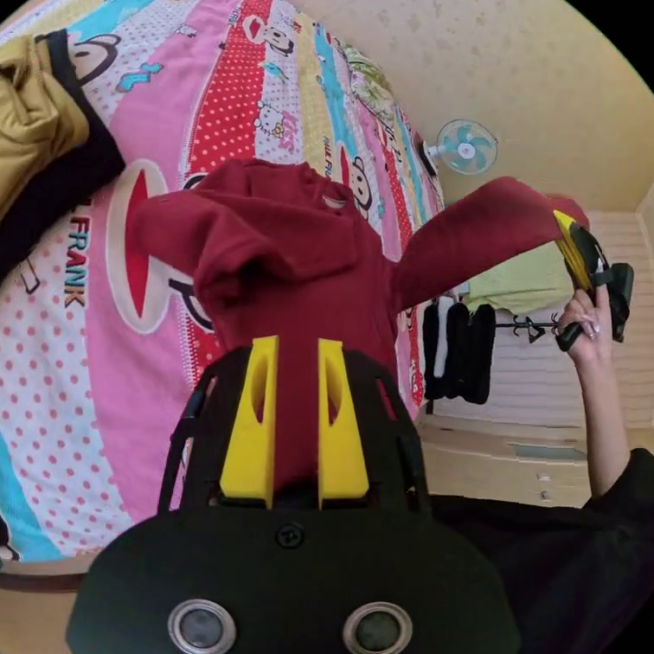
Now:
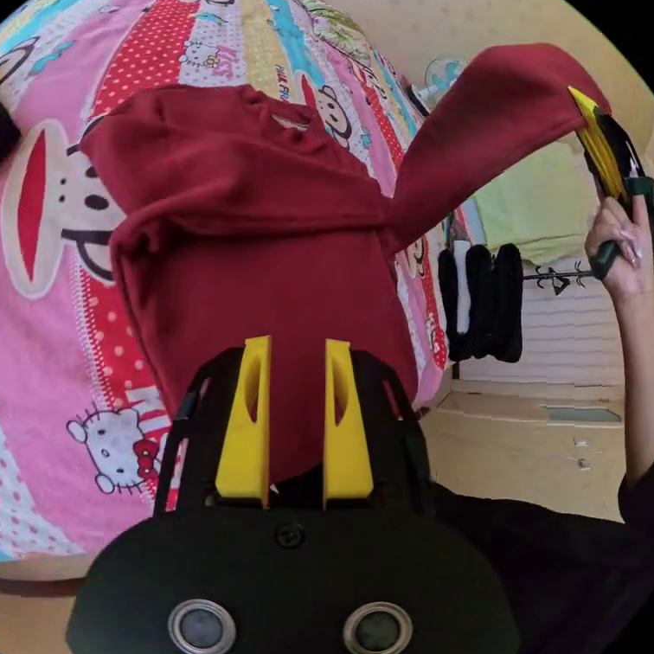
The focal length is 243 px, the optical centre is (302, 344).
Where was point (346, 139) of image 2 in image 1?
[367, 210]
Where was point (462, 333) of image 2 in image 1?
[437, 377]
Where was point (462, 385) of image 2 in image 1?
[435, 420]
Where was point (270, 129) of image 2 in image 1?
[318, 210]
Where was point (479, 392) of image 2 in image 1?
[451, 428]
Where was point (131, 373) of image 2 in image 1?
hidden
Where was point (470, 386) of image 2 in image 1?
[442, 422]
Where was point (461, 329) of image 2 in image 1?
[437, 373]
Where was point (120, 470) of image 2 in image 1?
hidden
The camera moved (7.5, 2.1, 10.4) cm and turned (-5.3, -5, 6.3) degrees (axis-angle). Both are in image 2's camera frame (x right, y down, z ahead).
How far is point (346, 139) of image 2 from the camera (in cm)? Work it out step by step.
Same point in image 1: (367, 210)
Lens distortion: too large to triangulate
Depth: about 38.4 cm
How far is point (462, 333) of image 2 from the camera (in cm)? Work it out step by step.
Same point in image 1: (437, 377)
Lens distortion: too large to triangulate
Depth: about 62.0 cm
